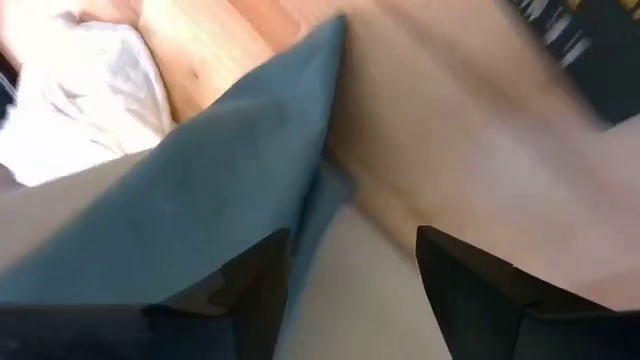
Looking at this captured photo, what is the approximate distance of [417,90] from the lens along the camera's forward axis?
8.62 inches

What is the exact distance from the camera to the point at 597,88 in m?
0.160

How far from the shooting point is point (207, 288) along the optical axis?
6.3cm

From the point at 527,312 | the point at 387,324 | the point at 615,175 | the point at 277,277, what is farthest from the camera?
the point at 387,324

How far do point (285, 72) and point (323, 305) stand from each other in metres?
0.174

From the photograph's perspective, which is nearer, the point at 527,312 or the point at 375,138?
the point at 527,312

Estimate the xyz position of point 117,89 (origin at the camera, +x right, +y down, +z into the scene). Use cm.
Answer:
(-20.8, -9.6, 32.6)

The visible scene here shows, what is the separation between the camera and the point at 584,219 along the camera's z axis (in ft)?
0.660

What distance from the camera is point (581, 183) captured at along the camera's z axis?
0.638 feet

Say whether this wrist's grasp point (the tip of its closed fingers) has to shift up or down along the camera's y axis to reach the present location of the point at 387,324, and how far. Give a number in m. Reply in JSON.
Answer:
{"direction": "down", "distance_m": 0.091}

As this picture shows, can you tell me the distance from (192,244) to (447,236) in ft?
0.515

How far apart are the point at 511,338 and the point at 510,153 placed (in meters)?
0.176

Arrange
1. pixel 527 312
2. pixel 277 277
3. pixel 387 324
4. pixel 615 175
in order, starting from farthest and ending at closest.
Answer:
pixel 387 324 → pixel 615 175 → pixel 277 277 → pixel 527 312

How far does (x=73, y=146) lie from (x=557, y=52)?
0.466m

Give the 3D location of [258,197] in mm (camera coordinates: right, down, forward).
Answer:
(-44, 9, 223)

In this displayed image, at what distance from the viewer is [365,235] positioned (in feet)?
0.916

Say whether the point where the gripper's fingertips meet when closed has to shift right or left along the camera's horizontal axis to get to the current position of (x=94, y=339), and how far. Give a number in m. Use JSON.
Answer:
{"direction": "left", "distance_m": 0.035}

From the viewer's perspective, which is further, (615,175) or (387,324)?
(387,324)

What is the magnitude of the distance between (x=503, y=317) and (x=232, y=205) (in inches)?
7.19

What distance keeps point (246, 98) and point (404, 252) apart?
180mm

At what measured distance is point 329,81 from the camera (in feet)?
0.754

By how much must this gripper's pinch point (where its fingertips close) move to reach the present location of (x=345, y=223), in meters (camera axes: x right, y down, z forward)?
(0.009, 0.015, 0.167)

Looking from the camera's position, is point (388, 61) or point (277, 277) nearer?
point (277, 277)

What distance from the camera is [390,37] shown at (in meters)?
0.214

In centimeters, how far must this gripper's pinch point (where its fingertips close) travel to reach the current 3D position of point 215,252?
12.4

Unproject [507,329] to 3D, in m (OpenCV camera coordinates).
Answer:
(0.035, 0.028, 0.061)

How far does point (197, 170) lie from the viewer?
212 mm
